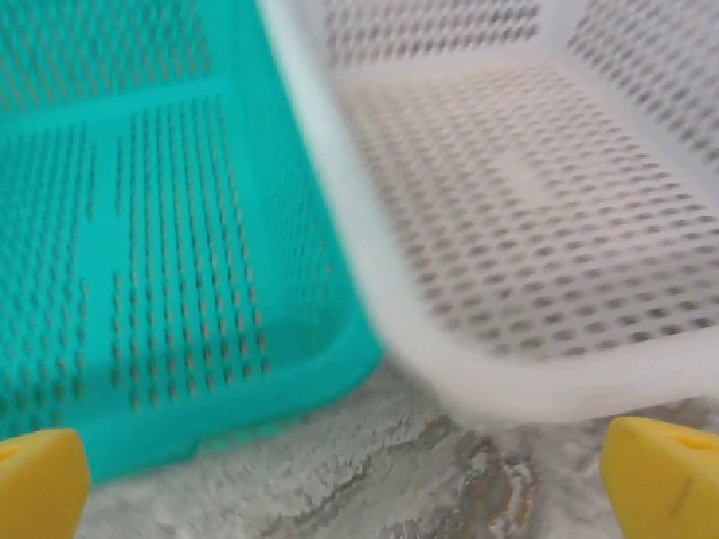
Prompt: Which is the more distant of the spot at (352, 536) and the teal basket near (243, 398)?
(a) the spot at (352, 536)
(b) the teal basket near (243, 398)
Response: (a)

Prompt: How far away does the spot at (555, 454) sit from the point where this was shot?
(a) 10.8 cm
(b) 2.4 cm
(c) 22.6 cm
(d) 5.1 cm
Response: (c)

Prompt: Figure out whether the spot at (42, 57) or the spot at (102, 239) is nearer the camera.
(a) the spot at (42, 57)
(b) the spot at (102, 239)
Response: (b)

Prompt: i need the depth for the spot at (648, 133)
(a) 52.7 cm
(b) 34.0 cm
Response: (b)

Prompt: farther from camera: the spot at (293, 398) than the spot at (472, 195)?
(a) Yes
(b) No
Response: (b)

